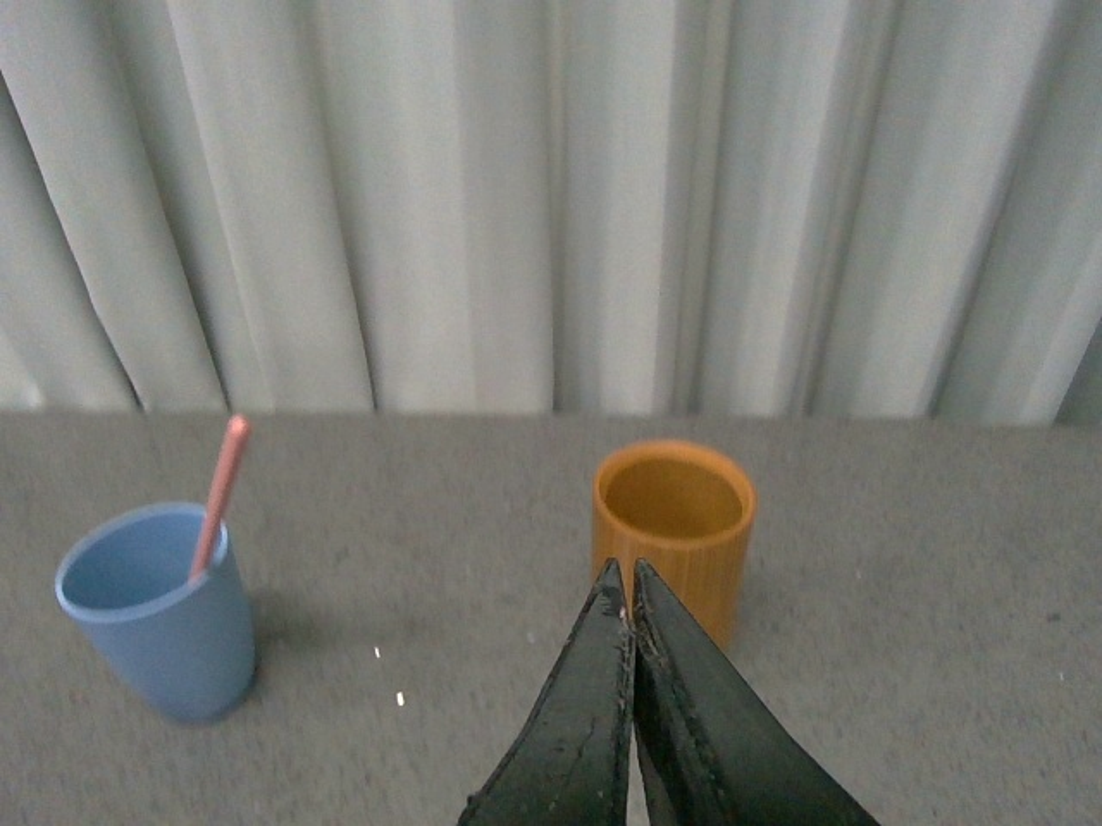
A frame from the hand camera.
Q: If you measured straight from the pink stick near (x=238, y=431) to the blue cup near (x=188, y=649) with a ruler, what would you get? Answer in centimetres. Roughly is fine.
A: around 14cm
